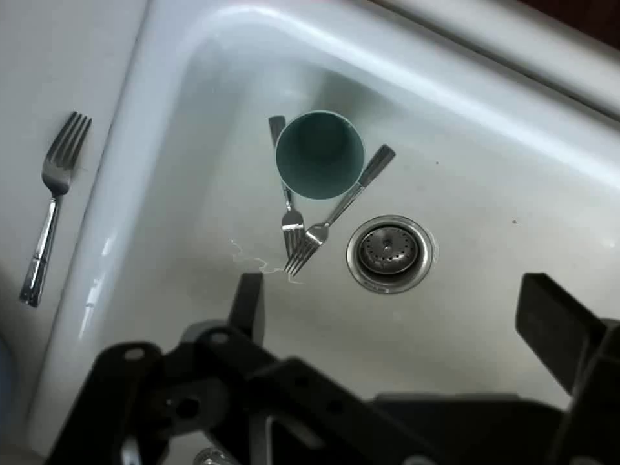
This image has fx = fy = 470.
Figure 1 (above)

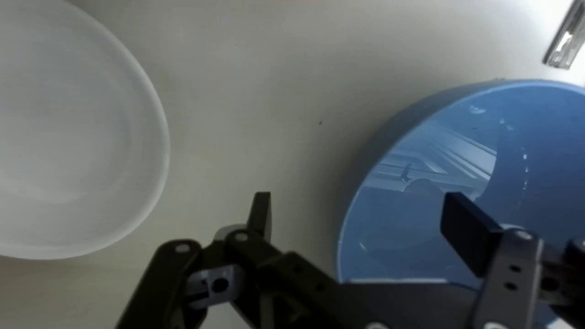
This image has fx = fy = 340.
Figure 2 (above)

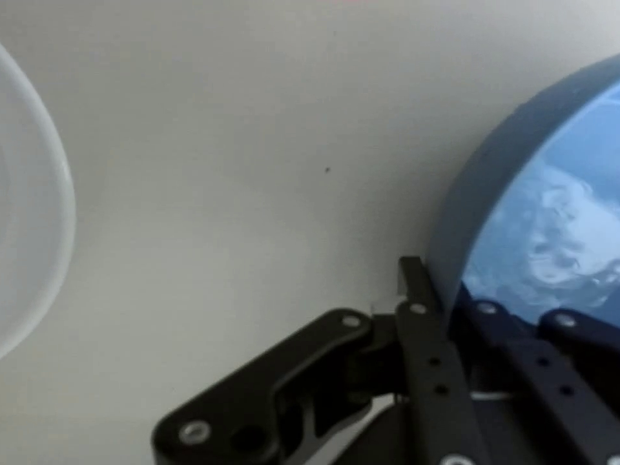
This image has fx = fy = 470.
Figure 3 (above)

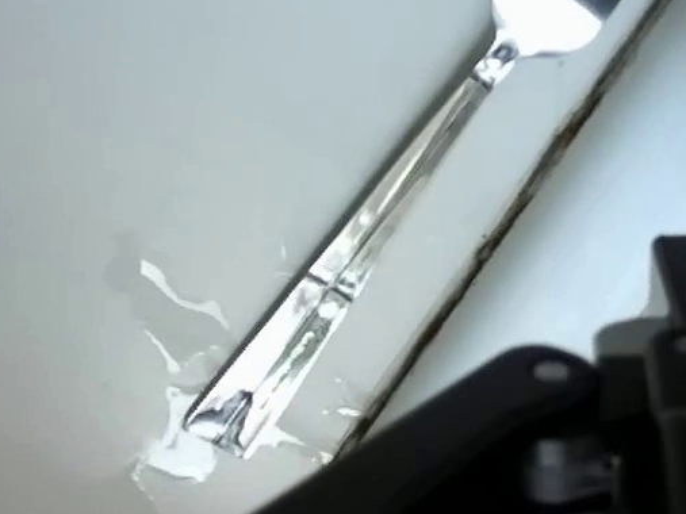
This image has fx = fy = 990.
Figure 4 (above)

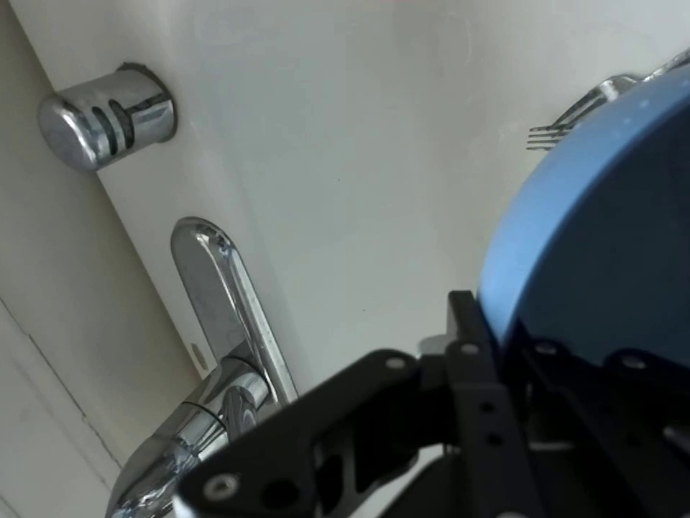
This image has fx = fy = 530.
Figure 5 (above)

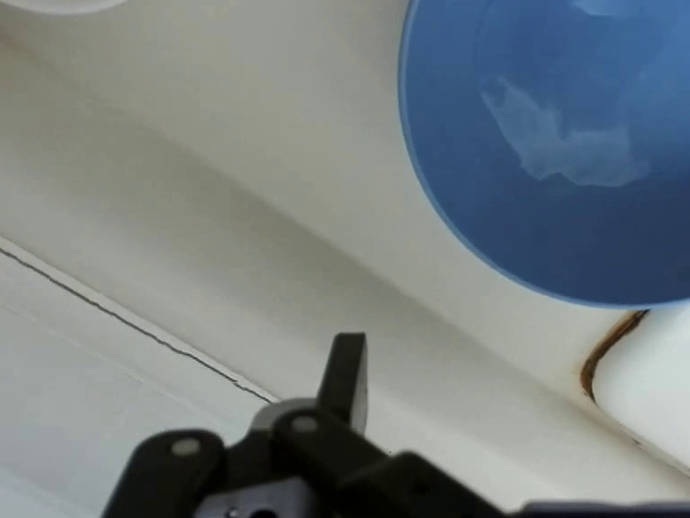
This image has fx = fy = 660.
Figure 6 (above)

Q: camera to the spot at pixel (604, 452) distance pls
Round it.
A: 35 cm from the camera.
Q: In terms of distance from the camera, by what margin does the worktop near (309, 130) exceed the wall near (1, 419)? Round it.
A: Close to 7 cm.
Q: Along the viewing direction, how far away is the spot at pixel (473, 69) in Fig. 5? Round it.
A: 39 cm or so.
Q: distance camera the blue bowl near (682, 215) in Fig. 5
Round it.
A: 17 cm, roughly.
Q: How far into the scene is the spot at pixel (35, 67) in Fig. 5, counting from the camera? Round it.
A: It's roughly 36 cm from the lens.
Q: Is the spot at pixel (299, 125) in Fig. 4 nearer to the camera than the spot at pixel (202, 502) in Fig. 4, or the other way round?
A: the spot at pixel (299, 125) in Fig. 4
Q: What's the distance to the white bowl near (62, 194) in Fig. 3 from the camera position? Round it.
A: It's roughly 16 cm from the lens.
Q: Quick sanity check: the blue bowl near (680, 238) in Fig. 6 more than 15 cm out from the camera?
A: yep
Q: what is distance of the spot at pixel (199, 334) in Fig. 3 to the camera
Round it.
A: 20 cm or so.
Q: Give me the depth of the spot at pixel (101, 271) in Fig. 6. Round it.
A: Its depth is about 29 cm.
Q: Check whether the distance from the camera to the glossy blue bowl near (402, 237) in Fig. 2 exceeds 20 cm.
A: yep
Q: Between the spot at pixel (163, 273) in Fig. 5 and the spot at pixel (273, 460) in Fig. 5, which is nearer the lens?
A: The spot at pixel (273, 460) in Fig. 5, I think.
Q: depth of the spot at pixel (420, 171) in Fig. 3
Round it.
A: About 19 cm.
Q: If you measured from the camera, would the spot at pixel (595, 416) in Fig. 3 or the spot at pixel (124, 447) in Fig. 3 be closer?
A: The spot at pixel (595, 416) in Fig. 3, I think.
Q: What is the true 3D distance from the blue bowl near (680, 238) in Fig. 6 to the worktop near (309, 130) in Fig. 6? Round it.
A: Around 17 cm.
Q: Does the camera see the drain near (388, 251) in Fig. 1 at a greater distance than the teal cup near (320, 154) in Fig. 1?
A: yep
